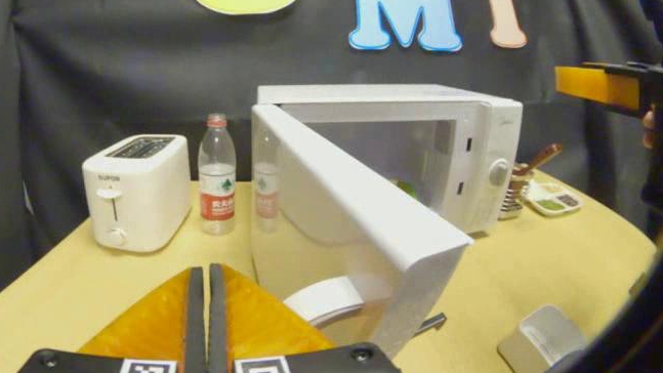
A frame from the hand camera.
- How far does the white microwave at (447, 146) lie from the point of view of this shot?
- Roughly 55.2 centimetres.
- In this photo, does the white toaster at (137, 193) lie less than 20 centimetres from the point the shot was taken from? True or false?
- False.
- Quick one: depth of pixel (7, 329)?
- Roughly 22.7 centimetres.
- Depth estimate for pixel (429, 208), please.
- Roughly 62.3 centimetres.
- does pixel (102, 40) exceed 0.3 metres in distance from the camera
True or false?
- True.
